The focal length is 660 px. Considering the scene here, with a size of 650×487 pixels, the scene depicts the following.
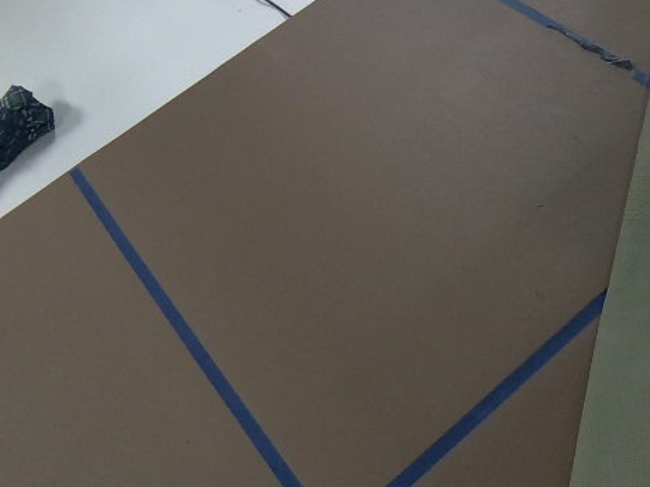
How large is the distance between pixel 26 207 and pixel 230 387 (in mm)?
272

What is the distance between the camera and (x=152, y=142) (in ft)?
1.961

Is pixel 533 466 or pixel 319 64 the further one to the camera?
pixel 319 64

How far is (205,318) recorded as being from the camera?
495mm

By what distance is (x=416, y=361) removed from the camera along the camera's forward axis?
440 mm

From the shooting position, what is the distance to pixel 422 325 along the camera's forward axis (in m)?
0.451

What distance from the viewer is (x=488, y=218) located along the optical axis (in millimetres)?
480

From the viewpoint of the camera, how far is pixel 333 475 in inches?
16.42

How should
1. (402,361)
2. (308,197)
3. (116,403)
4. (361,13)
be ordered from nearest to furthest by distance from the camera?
(402,361)
(116,403)
(308,197)
(361,13)

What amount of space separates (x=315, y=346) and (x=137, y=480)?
14.5 cm

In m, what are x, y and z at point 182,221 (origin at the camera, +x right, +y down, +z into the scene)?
(-0.117, -0.018, 0.545)

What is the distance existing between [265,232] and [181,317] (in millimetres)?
91

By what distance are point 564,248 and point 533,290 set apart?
0.130 feet

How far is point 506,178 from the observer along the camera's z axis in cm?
49.4

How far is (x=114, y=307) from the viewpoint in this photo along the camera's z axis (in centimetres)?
51.8

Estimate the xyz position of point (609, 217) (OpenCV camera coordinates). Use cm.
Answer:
(20.3, -1.8, 45.8)

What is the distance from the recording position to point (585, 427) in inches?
15.50

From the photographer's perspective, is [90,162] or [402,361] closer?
[402,361]

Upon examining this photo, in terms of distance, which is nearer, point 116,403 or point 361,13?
point 116,403

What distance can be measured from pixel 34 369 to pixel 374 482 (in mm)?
272

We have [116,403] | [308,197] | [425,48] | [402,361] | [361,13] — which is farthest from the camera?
[361,13]

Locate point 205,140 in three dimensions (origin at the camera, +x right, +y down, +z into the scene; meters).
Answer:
(-0.106, -0.092, 0.584)

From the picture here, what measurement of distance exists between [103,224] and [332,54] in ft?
0.832
